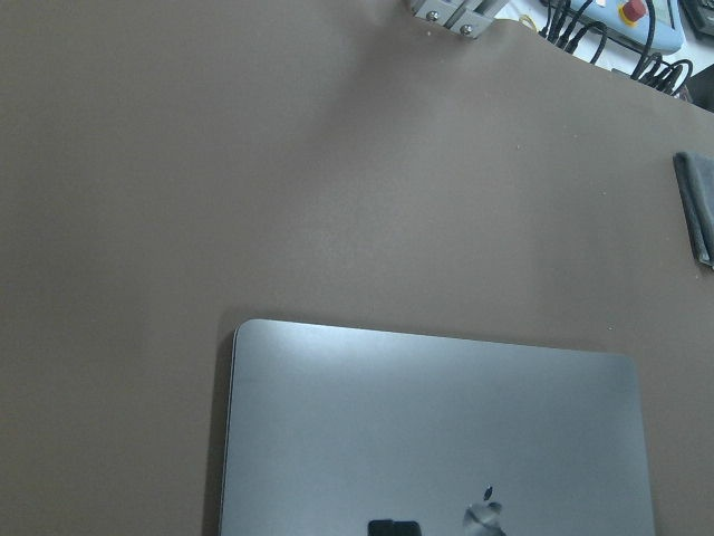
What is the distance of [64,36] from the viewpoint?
290 millimetres

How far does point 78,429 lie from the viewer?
24.4 centimetres

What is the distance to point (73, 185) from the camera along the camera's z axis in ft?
0.890

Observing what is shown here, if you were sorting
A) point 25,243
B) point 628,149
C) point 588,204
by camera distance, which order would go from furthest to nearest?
point 628,149
point 588,204
point 25,243

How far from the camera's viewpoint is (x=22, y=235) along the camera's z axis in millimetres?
255

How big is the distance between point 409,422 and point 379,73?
0.817 feet

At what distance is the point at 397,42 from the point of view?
40.1 cm

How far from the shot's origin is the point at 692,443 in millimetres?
426

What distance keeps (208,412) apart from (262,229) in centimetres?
10.9

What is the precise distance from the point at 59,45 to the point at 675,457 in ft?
1.698

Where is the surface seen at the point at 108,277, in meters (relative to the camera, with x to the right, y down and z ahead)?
(-0.128, 0.003, 0.267)

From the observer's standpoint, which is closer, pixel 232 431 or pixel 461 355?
pixel 232 431

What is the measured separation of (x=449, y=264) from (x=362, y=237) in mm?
69

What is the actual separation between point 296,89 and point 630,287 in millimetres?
322

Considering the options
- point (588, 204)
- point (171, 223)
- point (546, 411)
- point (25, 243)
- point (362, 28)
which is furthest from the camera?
point (588, 204)

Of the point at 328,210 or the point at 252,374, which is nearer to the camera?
the point at 252,374

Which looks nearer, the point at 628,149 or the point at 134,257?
the point at 134,257

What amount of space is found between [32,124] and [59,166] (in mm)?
26

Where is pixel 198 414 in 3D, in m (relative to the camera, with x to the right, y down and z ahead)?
(-0.082, 0.074, 0.268)

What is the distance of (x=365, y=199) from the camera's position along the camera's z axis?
1.146ft

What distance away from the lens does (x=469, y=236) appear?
0.381 m

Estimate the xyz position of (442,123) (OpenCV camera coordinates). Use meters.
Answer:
(0.065, -0.113, 0.399)

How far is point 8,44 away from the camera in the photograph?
0.904 ft
